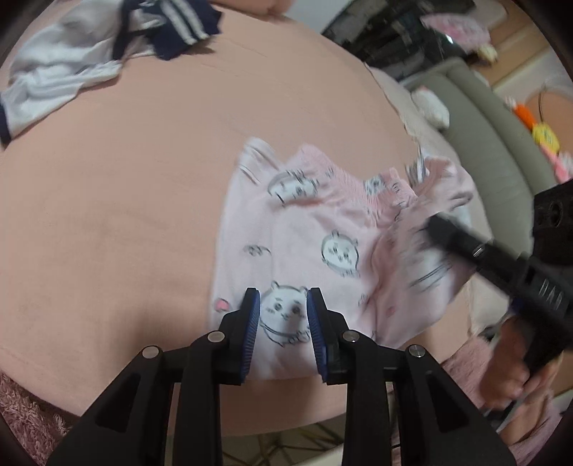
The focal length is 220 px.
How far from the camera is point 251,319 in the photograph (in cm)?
9.1

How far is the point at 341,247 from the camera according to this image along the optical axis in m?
0.172

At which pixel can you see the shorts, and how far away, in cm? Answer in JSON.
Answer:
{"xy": [322, 251], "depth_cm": 16.4}

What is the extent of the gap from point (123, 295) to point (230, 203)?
0.305 feet

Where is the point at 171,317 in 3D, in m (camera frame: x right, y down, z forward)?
(-0.064, 0.046, 0.109)

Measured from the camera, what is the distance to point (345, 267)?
0.166 meters

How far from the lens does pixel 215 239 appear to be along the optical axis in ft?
0.454

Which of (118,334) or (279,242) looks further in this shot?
(279,242)

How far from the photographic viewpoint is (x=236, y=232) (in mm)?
141

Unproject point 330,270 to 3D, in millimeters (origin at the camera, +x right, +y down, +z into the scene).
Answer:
(36, 25, 160)

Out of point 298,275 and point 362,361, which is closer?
point 362,361

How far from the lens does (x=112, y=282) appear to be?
9.8 centimetres

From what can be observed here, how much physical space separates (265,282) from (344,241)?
76mm

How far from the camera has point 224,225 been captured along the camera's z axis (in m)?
0.140

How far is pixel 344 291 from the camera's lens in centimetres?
15.8

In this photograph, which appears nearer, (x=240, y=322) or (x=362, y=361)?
(x=362, y=361)

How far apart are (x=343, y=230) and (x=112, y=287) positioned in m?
0.172

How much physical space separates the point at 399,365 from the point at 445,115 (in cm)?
127.0
